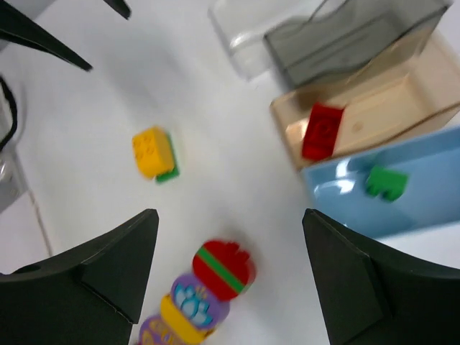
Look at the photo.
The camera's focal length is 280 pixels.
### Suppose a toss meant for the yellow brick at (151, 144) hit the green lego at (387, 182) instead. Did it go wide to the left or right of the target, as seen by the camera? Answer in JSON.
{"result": "right"}

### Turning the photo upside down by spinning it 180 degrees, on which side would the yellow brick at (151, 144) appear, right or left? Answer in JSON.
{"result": "right"}

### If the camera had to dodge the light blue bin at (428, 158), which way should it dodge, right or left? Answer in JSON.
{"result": "left"}

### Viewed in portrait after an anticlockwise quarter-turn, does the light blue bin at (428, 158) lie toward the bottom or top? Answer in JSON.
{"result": "top"}

